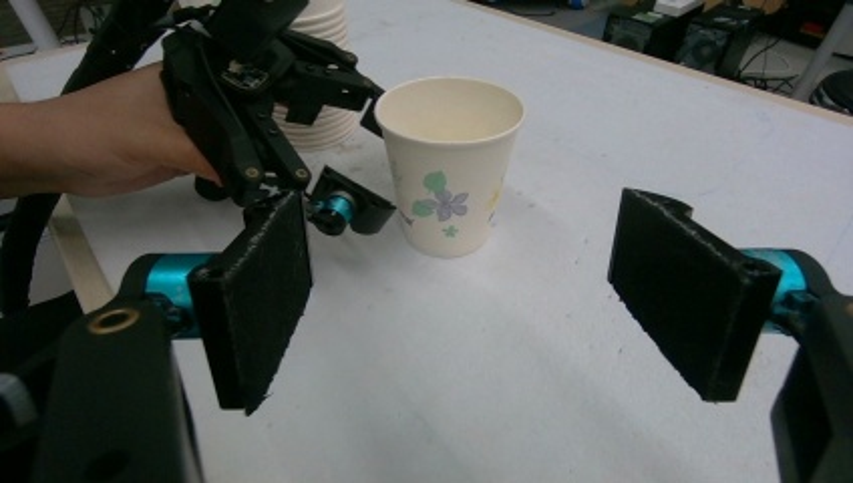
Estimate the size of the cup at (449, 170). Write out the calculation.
Real span ≈ 9.9 cm
Endpoints: (449, 77), (449, 256)
Span in the image = 256 − 77 = 179 px
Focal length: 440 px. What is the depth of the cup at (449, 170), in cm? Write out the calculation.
Depth = focal length × real span ÷ span in the image = 440 × 9.9 ÷ 179 = 24.3 cm
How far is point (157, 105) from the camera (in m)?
0.209
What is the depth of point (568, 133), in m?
0.350
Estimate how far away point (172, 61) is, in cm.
19.4
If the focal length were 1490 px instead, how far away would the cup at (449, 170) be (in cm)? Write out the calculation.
Depth = focal length × real span ÷ span in the image = 1490 × 9.9 ÷ 179 = 82.4 cm
